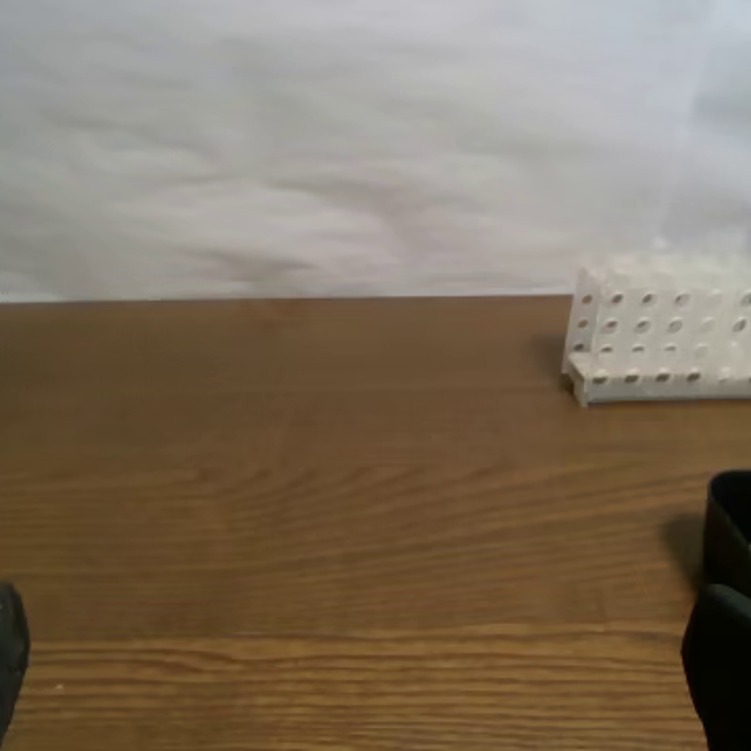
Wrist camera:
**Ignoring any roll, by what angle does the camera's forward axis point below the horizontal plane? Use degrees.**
30

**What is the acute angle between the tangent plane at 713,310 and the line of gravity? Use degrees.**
2

